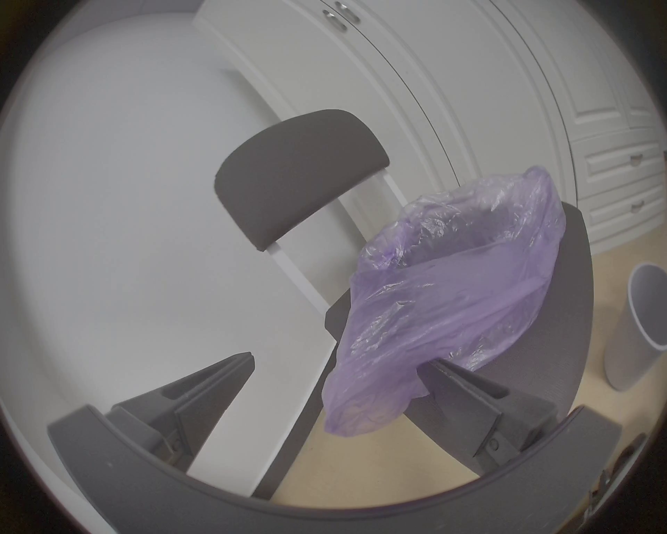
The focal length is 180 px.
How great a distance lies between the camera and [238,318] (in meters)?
0.515

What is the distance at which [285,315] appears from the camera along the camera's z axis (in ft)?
2.084

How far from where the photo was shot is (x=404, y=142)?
1.442ft

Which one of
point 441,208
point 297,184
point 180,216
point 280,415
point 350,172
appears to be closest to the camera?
point 441,208

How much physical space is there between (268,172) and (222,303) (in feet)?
1.343

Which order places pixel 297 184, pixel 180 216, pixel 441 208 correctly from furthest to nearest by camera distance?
1. pixel 180 216
2. pixel 297 184
3. pixel 441 208

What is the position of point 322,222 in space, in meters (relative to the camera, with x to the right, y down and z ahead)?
(-0.051, -0.222, 0.878)

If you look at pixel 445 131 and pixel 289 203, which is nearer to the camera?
pixel 289 203

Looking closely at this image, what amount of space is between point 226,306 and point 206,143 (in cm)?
59.4

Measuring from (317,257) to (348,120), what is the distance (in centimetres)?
56.0

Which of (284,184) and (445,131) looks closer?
(284,184)

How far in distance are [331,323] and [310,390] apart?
48.0cm

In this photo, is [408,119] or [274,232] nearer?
[274,232]

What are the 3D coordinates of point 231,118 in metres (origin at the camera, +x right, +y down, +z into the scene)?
(-0.424, -0.623, 0.556)

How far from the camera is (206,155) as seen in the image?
0.510 metres

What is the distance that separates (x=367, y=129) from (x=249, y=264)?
54.0 cm

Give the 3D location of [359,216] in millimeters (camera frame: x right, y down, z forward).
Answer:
(101, -198, 676)

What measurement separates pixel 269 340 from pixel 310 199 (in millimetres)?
481

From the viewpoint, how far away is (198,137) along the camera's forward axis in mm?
472

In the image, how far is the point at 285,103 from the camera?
479 mm

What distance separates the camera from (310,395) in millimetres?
602

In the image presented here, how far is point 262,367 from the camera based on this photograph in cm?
52.4

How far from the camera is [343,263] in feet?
3.028
